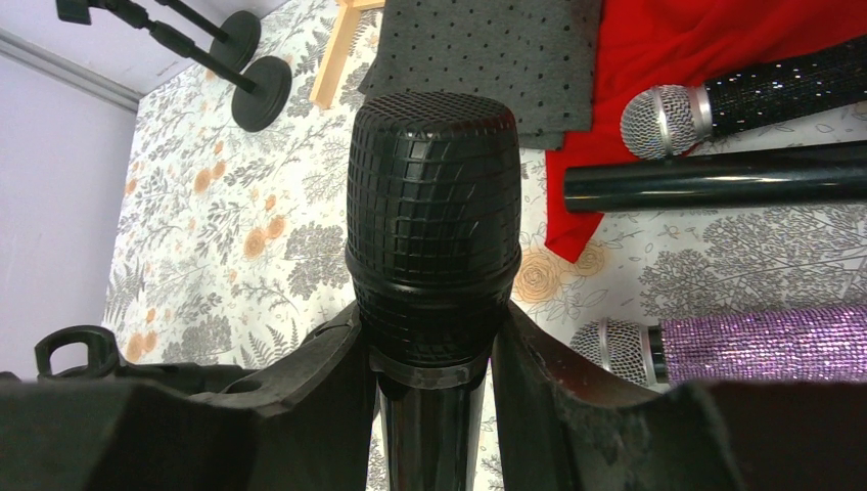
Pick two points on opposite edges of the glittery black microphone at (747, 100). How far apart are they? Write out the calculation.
Real span ≈ 3.6 cm
Edge pixels: (740, 70), (754, 127)
Span in pixels = √((754 - 740)² + (127 - 70)²) = 59 px
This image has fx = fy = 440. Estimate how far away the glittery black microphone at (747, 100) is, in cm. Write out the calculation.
Distance = focal length · real span / span in pixels = 440 · 3.6 / 59 = 26.8 cm
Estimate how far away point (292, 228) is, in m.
0.52
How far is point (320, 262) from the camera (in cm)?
48.5
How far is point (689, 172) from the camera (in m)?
0.28
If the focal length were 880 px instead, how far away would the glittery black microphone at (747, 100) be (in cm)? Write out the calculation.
Distance = focal length · real span / span in pixels = 880 · 3.6 / 59 = 53.7 cm
